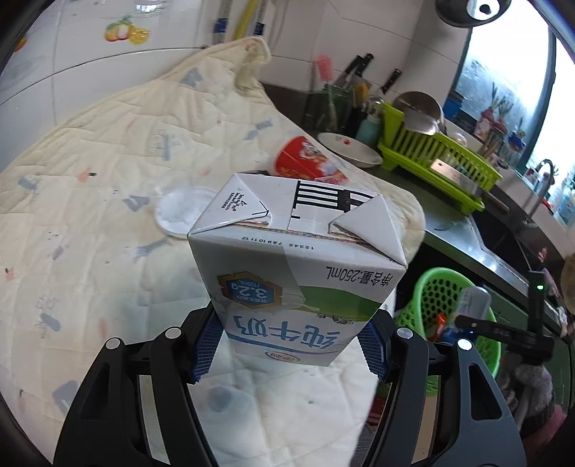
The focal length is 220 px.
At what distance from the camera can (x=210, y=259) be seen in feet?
0.22

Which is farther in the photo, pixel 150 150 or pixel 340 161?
pixel 340 161

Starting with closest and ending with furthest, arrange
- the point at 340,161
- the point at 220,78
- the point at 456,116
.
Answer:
the point at 220,78, the point at 340,161, the point at 456,116

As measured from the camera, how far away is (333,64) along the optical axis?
68.9cm

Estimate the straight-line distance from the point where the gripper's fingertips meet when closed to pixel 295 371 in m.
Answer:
0.10

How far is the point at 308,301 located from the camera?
0.238 ft

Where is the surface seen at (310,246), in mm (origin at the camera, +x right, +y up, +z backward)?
(6, -4, -61)

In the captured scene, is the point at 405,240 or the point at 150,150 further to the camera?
the point at 405,240

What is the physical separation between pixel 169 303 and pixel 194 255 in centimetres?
15.9

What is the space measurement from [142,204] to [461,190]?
0.74 metres

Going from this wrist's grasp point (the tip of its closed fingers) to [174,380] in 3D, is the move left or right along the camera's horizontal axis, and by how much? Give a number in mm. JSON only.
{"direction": "left", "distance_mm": 35}

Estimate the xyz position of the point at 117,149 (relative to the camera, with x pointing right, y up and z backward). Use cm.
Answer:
(-28.5, 13.6, -26.6)

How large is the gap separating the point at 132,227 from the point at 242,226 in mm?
253

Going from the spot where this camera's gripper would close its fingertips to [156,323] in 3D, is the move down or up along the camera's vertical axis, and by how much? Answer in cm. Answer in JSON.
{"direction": "down", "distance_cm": 5.1}

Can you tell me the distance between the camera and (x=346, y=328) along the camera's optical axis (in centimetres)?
8.4

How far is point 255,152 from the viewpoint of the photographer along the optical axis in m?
0.42

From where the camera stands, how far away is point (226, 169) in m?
0.37

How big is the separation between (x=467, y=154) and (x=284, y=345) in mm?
639

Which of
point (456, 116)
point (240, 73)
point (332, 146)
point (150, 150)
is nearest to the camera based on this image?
point (150, 150)

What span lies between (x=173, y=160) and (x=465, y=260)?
638mm

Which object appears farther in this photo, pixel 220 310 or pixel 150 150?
pixel 150 150

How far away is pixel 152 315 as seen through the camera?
0.17 meters

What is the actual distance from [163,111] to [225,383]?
41.4 cm

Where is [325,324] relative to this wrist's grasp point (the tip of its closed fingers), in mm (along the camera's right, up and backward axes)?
(15, -2, 48)

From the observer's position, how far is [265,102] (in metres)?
0.47

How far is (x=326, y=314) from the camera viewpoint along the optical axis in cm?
7.7

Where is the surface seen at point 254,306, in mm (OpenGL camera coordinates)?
(-13, -29, -81)
